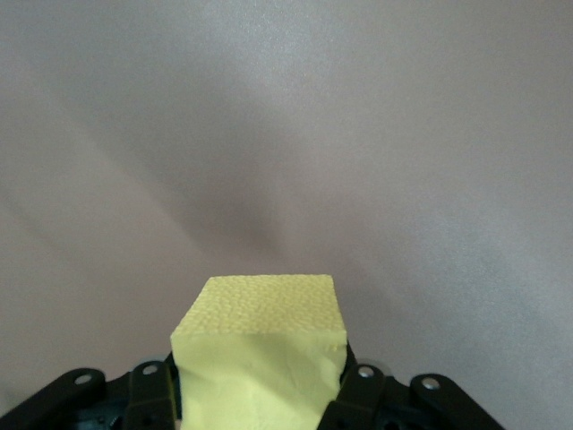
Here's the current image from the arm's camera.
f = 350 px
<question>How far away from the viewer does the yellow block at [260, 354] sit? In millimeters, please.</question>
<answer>117 millimeters</answer>
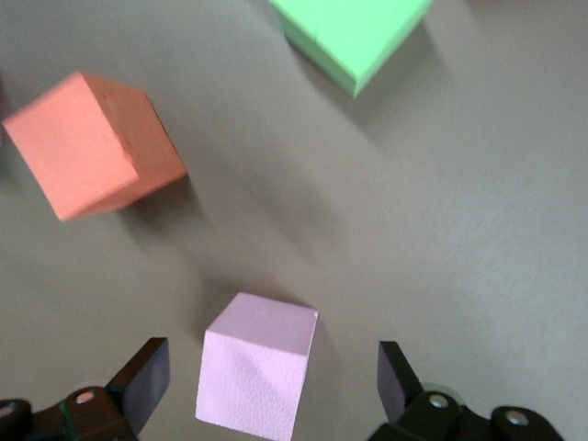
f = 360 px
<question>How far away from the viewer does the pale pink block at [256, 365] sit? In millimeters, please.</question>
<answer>200 millimeters</answer>
